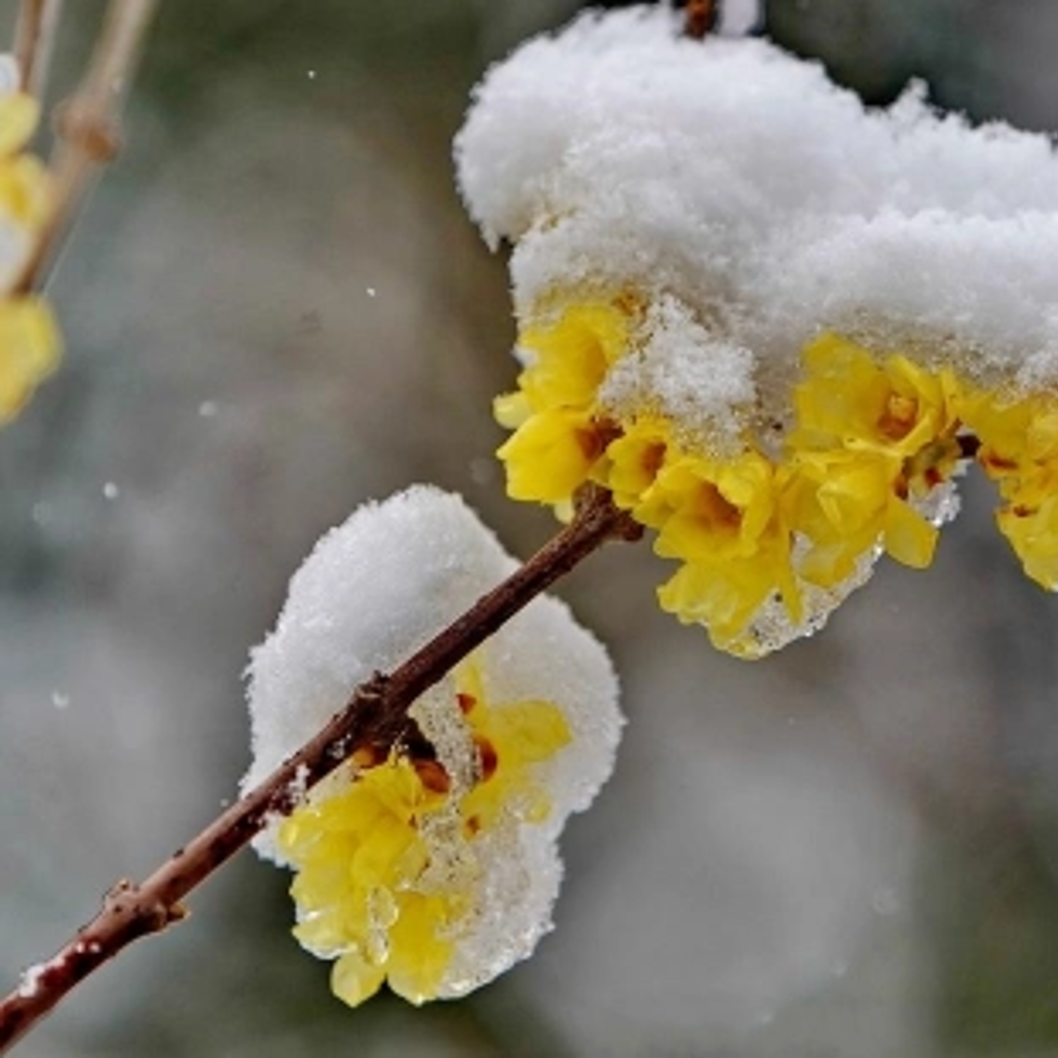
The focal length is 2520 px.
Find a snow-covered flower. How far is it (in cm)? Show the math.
Position in the image: (443, 787)
Opposite edges: (423, 488), (430, 998)
Apparent span = √((430 - 423)² + (998 - 488)²) = 510 px
Physical span ≈ 6.5 cm
Distance from the camera = focal length × physical span / apparent span = 2520 × 6.5 / 510 = 32.1 cm
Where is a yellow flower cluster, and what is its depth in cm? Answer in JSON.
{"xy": [824, 471], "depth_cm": 28.2}
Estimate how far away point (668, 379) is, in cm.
28.5
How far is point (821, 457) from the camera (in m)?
0.28
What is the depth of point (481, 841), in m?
0.32
